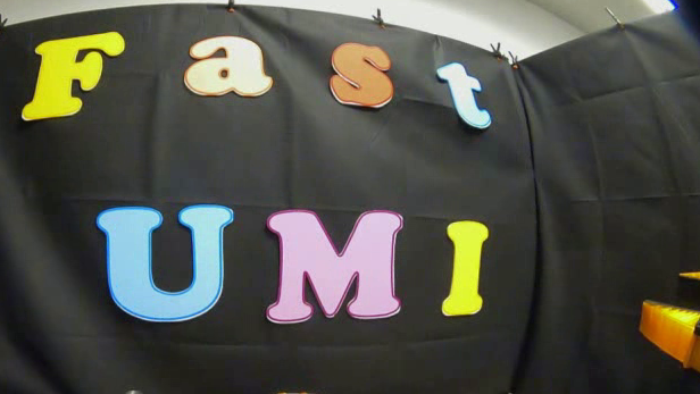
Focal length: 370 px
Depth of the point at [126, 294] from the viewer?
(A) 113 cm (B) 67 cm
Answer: (B)
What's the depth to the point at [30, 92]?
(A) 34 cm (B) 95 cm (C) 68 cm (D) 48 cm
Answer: (C)
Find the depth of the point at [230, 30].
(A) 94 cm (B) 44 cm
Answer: (A)
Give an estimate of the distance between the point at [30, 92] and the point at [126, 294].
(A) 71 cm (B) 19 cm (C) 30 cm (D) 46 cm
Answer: (A)
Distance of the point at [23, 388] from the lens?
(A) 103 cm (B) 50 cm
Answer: (B)
